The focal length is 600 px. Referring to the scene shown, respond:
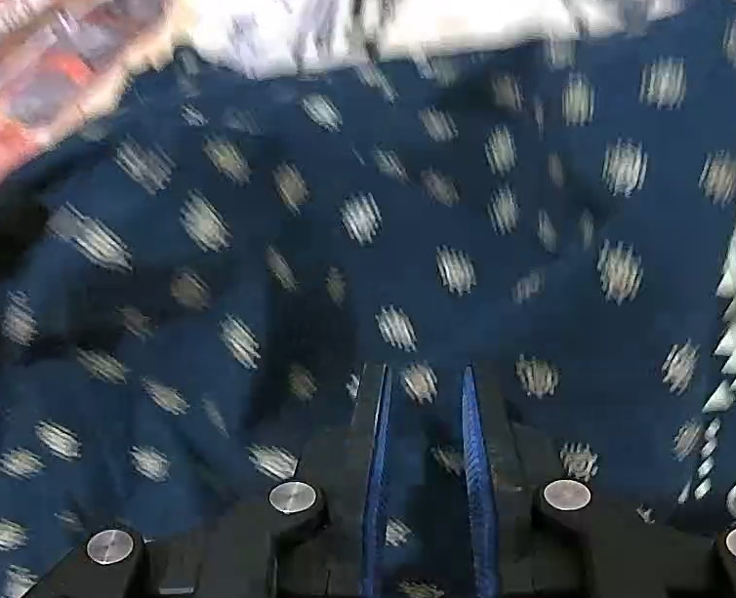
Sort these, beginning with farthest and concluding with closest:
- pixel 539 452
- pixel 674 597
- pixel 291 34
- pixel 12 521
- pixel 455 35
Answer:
pixel 291 34 → pixel 455 35 → pixel 12 521 → pixel 539 452 → pixel 674 597

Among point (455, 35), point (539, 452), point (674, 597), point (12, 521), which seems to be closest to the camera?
point (674, 597)

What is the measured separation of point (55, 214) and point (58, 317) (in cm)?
3.0

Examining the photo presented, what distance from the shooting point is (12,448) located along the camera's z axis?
0.15m

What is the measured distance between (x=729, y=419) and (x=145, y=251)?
0.17m

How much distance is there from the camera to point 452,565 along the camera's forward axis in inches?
5.13

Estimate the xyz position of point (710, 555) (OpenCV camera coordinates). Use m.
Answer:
(0.044, 0.036, 0.065)

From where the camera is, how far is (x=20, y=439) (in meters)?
0.15

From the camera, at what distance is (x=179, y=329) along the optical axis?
15.4 cm

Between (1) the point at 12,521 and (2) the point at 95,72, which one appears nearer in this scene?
(1) the point at 12,521

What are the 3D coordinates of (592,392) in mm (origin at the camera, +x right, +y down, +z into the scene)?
(50, 22, 128)

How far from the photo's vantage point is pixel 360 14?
0.979 ft

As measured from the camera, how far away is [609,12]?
22.6cm

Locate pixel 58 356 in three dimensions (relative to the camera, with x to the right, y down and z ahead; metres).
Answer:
(-0.088, 0.018, 0.154)

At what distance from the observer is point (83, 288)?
150 millimetres

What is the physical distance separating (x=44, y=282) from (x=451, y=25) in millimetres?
214

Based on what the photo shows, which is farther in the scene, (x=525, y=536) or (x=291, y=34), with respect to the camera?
(x=291, y=34)

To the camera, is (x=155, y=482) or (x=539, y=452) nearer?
(x=539, y=452)

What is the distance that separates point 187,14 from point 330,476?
0.39 metres

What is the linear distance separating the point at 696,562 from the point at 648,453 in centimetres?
5.9

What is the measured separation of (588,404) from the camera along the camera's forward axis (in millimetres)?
127

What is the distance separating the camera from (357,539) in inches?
3.01

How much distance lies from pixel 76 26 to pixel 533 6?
0.33 meters
